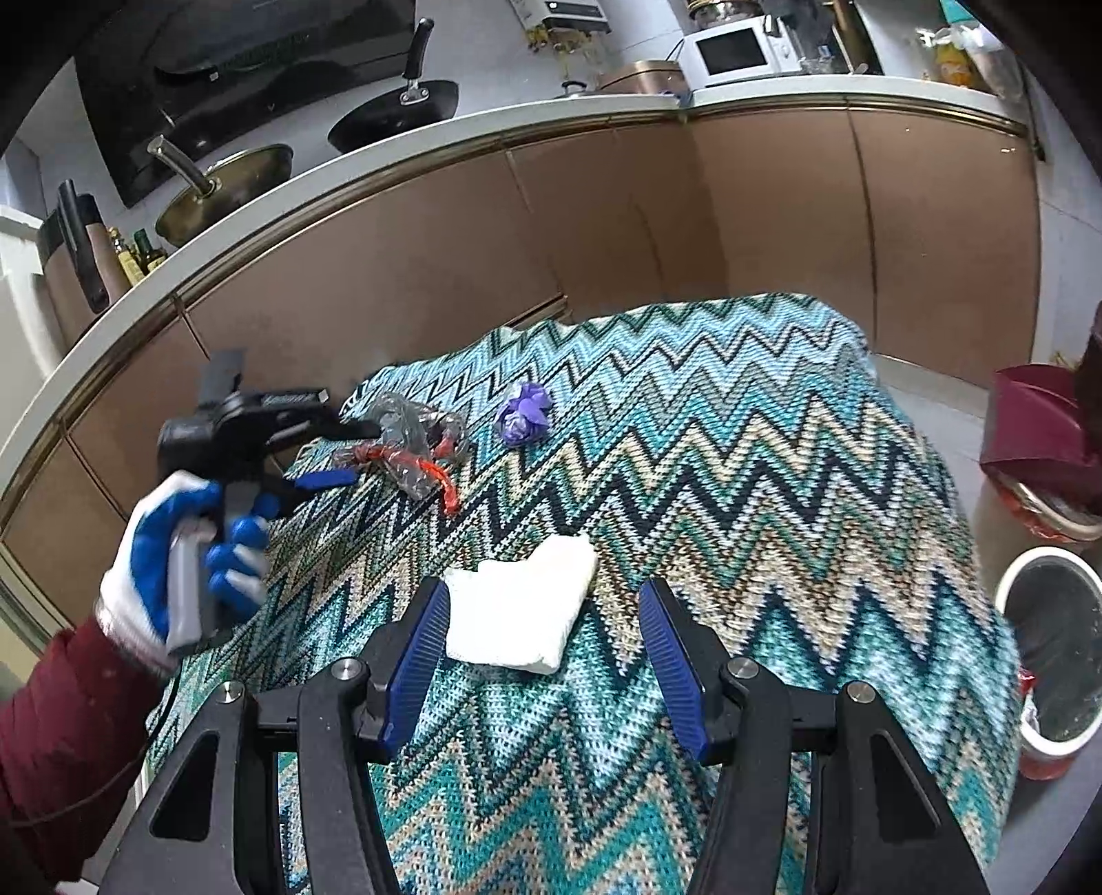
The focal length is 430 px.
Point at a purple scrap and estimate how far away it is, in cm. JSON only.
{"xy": [522, 420], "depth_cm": 28.8}
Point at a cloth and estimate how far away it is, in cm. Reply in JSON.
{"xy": [514, 613], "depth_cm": 18.0}
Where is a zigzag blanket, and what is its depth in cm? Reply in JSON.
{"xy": [729, 449], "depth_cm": 23.3}
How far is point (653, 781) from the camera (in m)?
0.121
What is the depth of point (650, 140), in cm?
72.7
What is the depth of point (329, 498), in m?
0.363
